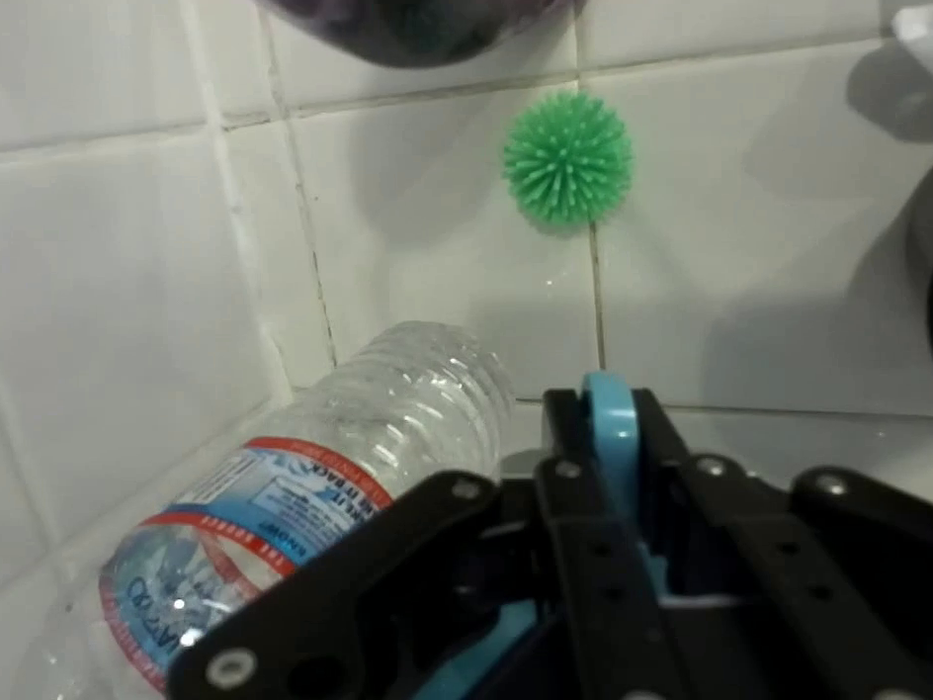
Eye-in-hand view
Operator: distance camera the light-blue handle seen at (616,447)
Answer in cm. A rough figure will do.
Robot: 15 centimeters.
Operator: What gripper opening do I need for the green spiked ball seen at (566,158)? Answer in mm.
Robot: Best guess: 39 millimeters.
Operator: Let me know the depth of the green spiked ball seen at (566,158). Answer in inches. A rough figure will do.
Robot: Estimated at 8 inches.
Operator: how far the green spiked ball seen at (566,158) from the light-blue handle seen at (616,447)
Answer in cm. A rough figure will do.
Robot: The distance is about 9 centimeters.
